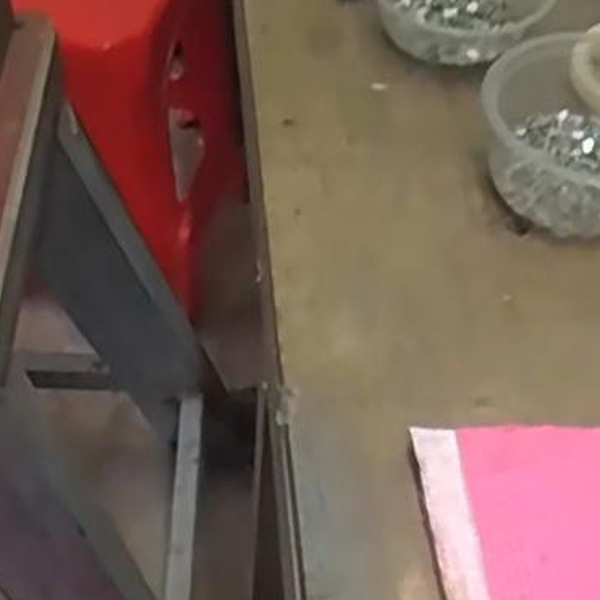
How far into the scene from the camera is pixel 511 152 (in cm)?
53.5

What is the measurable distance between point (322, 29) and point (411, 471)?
32.5 centimetres

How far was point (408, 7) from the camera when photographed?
61.3cm

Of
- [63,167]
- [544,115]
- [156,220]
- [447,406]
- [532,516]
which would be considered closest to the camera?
[532,516]

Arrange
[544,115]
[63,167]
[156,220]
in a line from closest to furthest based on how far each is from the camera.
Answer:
[544,115] < [63,167] < [156,220]

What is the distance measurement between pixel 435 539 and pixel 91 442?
899mm

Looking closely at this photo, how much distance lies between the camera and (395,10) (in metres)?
0.607

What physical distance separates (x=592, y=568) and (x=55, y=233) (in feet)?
1.828

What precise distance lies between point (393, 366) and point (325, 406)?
41 mm

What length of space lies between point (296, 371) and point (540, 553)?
143 millimetres

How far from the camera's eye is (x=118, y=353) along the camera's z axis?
1.011 meters

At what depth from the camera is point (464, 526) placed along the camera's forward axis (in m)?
0.400

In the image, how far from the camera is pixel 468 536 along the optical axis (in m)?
0.397

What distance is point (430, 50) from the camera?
590mm

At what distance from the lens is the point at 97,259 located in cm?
85.3

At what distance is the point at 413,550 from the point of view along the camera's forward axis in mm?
403

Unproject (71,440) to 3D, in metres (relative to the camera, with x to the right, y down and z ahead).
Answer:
(-0.311, 0.192, 1.231)

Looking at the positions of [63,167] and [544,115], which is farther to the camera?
[63,167]

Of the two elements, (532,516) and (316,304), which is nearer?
(532,516)

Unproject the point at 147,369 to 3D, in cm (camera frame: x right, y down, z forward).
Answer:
(-17.3, 7.9, 104.1)

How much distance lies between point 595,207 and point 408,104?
0.134 meters

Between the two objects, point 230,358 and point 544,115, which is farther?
point 230,358

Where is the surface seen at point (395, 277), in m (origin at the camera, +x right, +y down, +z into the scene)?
(0.050, -0.011, 0.499)
